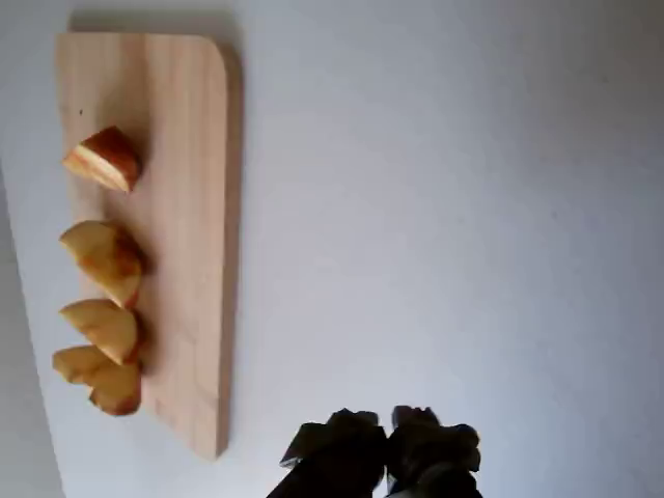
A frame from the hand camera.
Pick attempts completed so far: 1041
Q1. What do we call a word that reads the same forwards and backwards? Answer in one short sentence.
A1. It is called a palindrome.

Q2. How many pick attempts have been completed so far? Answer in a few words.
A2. 1041 pick attempts

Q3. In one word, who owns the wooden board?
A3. Unknown

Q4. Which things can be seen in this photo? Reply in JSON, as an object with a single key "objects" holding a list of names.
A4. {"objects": ["cutting board", "fruit pieces", "white surface", "gripper"]}

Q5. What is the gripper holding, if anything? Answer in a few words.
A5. Nothing, it's empty

Q6. Say the depth of the board located at (192, 218). Use a full sentence.
A6. Looking through the camera, the board located at (192, 218) is about 175 millimeters away.

Q7. Range to point (619, 232)? Use a full sentence.
A7. Point (619, 232) lies at roughly 94 millimeters from the camera.

